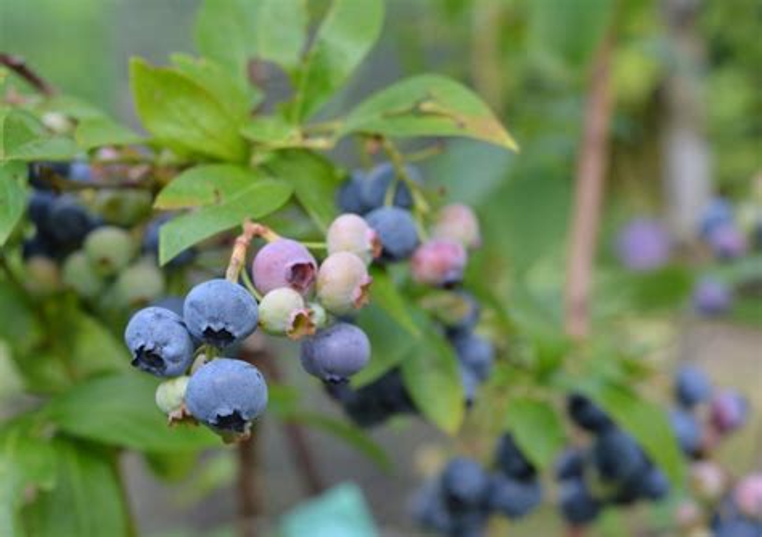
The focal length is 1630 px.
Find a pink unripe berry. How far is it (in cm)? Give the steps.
Pixel: (283, 267)
Edges: (251, 267), (315, 267)
Size in pixels = 315 − 251 = 64 px
Actual size ≈ 1.3 cm
Depth = focal length × actual size / size in pixels = 1630 × 1.3 / 64 = 33.1 cm
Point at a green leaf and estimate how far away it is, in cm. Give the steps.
Pixel: (428, 113)
Edges: (357, 106), (499, 121)
Size in pixels = √((499 − 357)² + (121 − 106)²) = 143 px
Actual size ≈ 3.4 cm
Depth = focal length × actual size / size in pixels = 1630 × 3.4 / 143 = 38.8 cm
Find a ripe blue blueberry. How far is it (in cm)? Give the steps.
Pixel: (227, 394)
Edges: (185, 393), (266, 396)
Size in pixels = √((266 − 185)² + (396 − 393)²) = 81 px
Actual size ≈ 1.5 cm
Depth = focal length × actual size / size in pixels = 1630 × 1.5 / 81 = 30.2 cm
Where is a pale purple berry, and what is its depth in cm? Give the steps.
Pixel: (335, 352)
Edges: (303, 364), (368, 341)
Size in pixels = √((368 − 303)² + (364 − 341)²) = 69 px
Actual size ≈ 1.4 cm
Depth = focal length × actual size / size in pixels = 1630 × 1.4 / 69 = 33.1 cm
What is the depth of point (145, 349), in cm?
31.5
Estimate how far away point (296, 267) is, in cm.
32.7
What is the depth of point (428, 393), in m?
0.415
